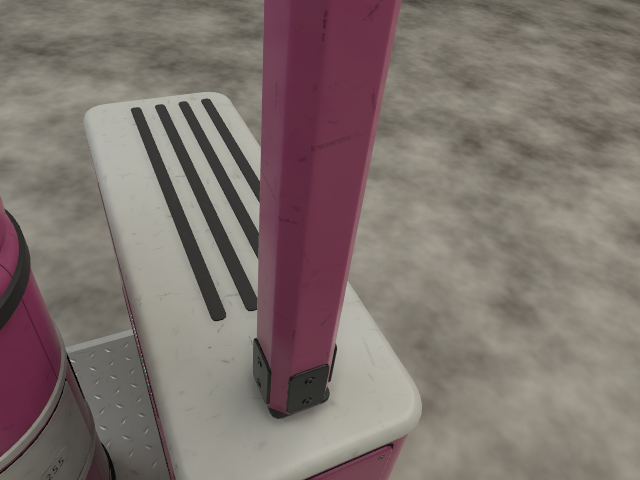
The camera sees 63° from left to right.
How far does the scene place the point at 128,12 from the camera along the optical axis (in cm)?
264.9

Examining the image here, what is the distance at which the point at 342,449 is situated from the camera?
1.119 ft

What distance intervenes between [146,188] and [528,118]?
2.052m

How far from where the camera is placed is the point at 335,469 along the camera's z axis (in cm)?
35.3

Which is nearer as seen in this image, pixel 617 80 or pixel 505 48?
pixel 617 80

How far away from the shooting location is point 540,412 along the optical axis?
1172 mm

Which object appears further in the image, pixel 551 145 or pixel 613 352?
pixel 551 145

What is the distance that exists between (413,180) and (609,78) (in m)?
1.517

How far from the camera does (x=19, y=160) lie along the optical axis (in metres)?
1.667

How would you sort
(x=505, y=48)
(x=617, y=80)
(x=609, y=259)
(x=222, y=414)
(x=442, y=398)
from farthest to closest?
1. (x=505, y=48)
2. (x=617, y=80)
3. (x=609, y=259)
4. (x=442, y=398)
5. (x=222, y=414)

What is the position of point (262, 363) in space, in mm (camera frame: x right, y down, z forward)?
(-36, 77, 326)

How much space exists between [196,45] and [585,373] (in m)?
2.089

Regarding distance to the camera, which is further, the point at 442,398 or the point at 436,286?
the point at 436,286

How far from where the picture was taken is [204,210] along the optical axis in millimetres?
495

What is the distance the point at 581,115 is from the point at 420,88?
70.8 centimetres

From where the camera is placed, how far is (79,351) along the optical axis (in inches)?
34.87

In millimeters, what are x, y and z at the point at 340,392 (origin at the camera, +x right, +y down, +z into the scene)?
(14, 108, 369)

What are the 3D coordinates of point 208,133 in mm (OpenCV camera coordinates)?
(-127, -122, 596)

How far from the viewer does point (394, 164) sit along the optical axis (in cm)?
185.6

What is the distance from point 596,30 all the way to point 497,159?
1.820 meters

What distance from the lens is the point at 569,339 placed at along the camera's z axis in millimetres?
1337

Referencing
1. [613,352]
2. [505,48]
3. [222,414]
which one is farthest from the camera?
[505,48]

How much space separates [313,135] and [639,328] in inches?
58.49
